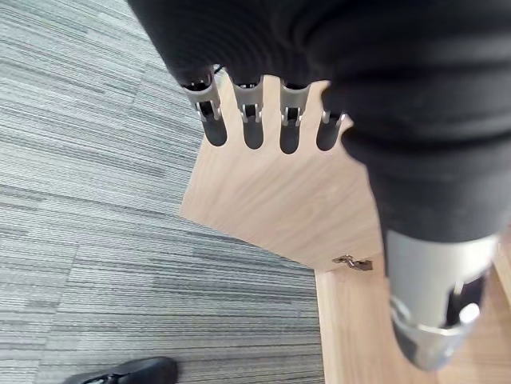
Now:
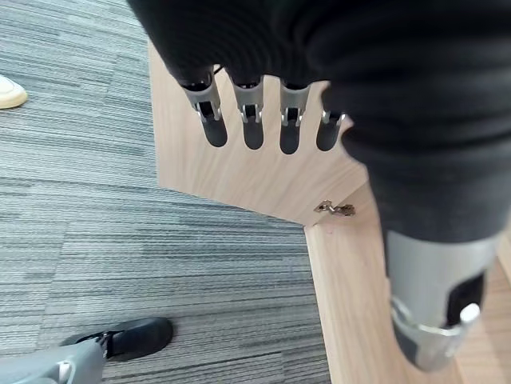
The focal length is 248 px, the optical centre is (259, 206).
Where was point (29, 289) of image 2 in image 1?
[31, 319]
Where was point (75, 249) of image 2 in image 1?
[83, 276]
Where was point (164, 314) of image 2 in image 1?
[170, 357]
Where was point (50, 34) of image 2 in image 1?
[78, 30]
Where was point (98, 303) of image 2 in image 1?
[102, 340]
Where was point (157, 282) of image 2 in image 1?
[165, 321]
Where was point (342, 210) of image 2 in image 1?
[360, 264]
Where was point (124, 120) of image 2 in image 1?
[147, 136]
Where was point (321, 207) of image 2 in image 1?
[340, 259]
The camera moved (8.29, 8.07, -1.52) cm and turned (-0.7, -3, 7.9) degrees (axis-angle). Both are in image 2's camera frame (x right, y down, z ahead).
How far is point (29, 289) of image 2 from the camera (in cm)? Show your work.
Match in image 1: (31, 319)
Lens distortion: small
Corrected for the turn = (31, 319) rotated by (0.7, 3, -7.9) degrees = (71, 338)
Disparity in y = 338 - 289 = 49 px
Pixels from centre = 338 - 206 = 132 px
Depth = (focal length * move down - pixels from centre * move ahead) / disparity = (248 * 8.07 - 132 * (-1.52)) / 49 = (2001.36 - (-200.64)) / 49 = 2202 / 49 = 44.9 cm
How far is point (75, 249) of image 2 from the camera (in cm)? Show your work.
Match in image 1: (83, 276)
Lens distortion: small
Corrected for the turn = (83, 276) rotated by (0.7, 3, -7.9) degrees = (113, 292)
Disparity in y = 292 - 249 = 43 px
Pixels from centre = 292 - 206 = 86 px
Depth = (focal length * move down - pixels from centre * move ahead) / disparity = (248 * 8.07 - 86 * (-1.52)) / 43 = (2001.36 - (-130.72)) / 43 = 2132.08 / 43 = 49.6 cm
